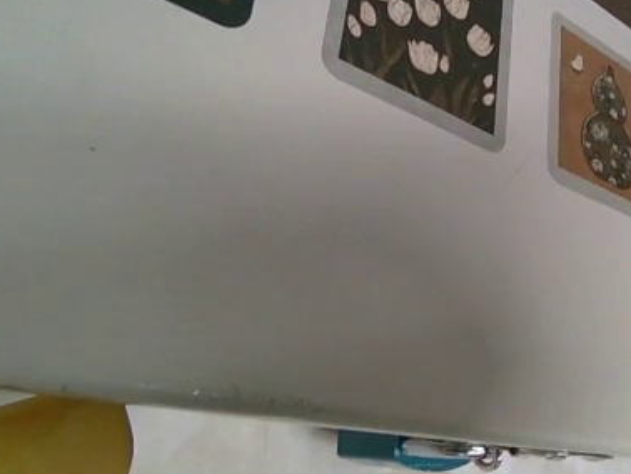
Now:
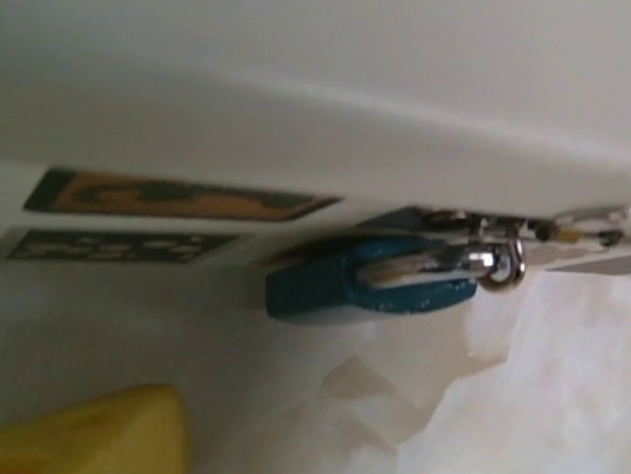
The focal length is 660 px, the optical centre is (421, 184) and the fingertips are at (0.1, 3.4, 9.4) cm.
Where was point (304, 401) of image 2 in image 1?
out of view
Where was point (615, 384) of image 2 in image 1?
out of view
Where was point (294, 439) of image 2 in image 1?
out of view
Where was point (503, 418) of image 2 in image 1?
out of view
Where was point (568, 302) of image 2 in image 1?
[529, 462]
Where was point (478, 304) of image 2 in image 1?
[467, 467]
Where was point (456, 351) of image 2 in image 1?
out of view
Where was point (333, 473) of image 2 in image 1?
out of view
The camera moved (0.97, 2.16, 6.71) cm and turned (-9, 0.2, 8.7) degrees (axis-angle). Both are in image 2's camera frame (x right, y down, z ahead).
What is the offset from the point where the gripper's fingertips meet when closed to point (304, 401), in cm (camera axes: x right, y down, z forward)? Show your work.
In image 1: out of view, so can't triangulate
Depth ≈ 11.6 cm
Right of the camera = (x - centre x) × depth / focal length = (304 - 421) × 11.6 / 660 = -2.1 cm
Down from the camera = (y - centre y) × depth / focal length = (401 - 184) × 11.6 / 660 = 3.8 cm
Offset = (right, down, depth) - fingertips = (-2.1, 3.8, 11.6) - (0.1, 3.4, 9.4) = (-2.2, 0.4, 2.2) cm
Between the fingers? no
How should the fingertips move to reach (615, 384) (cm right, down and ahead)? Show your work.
In image 1: out of view, so can't triangulate
Depth ≈ 16.8 cm
Right of the camera = (x - centre x) × depth / focal length = (615 - 421) × 16.8 / 660 = 4.9 cm
Down from the camera = (y - centre y) × depth / focal length = (384 - 184) × 16.8 / 660 = 5.1 cm
Offset = (right, down, depth) - fingertips = (4.9, 5.1, 16.8) - (0.1, 3.4, 9.4) = (4.8, 1.7, 7.4) cm
Between the fingers? no
